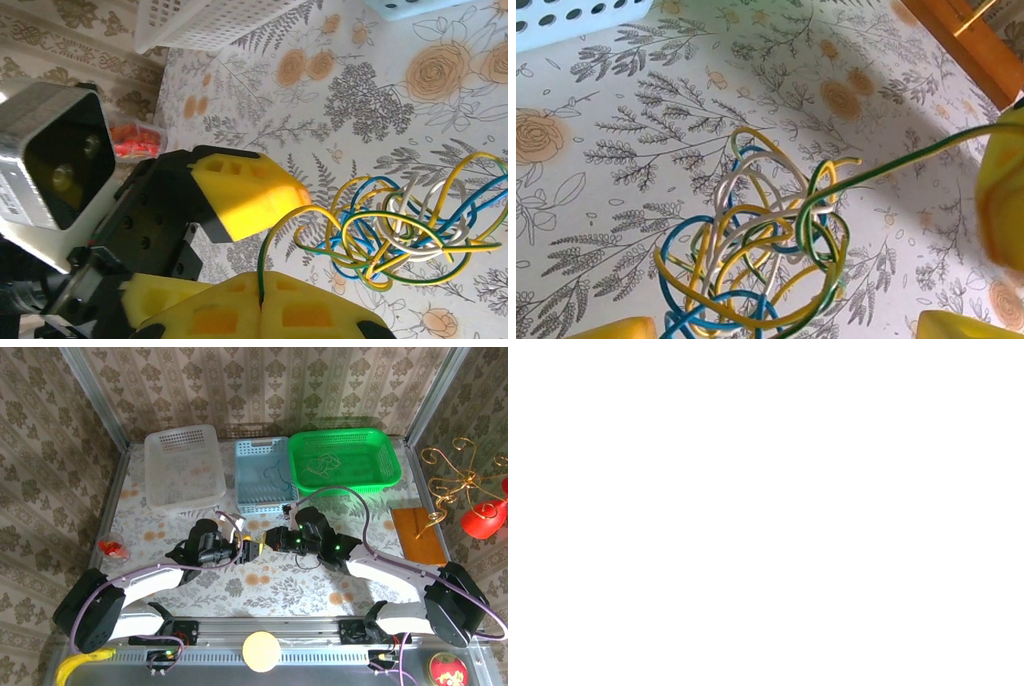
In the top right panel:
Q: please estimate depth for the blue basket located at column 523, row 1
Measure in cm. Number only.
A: 18.4
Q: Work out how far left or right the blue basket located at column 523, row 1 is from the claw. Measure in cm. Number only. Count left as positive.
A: 11.3
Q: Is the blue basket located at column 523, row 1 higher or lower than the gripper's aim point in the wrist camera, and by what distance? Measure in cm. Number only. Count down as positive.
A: -6.0
